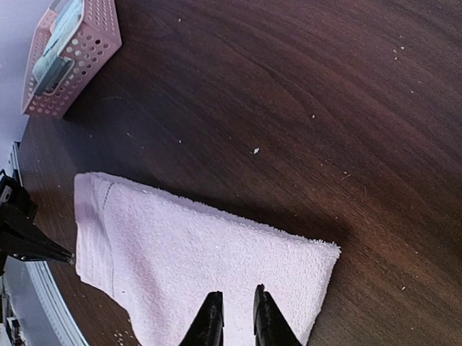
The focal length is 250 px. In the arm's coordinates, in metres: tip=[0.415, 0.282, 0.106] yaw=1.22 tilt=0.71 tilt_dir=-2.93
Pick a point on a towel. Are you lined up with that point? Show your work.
Towel: pixel (156, 249)
Where the gripper would land if lowered straight down: (281, 267)
Gap right in the picture ~ -0.118 m
Gap up in the picture ~ 0.005 m
Picture right, in the arm's axes = (cos(yaw), sin(yaw)) = (cos(1.22), sin(1.22)) = (0.344, 0.939)
Picture up, in the arm's axes = (-sin(yaw), cos(yaw)) = (-0.939, 0.344)
Move = gap right * picture right + gap up * picture up = -0.118 * (0.344, 0.939) + 0.005 * (-0.939, 0.344) = (-0.045, -0.109) m
Goal = tip + move = (0.415, 0.282) + (-0.045, -0.109) = (0.370, 0.173) m
Distance to move = sqrt((-0.045)**2 + (-0.109)**2) = 0.118 m
Lined up (within 0.02 m)? 0.118 >= 0.02, so no
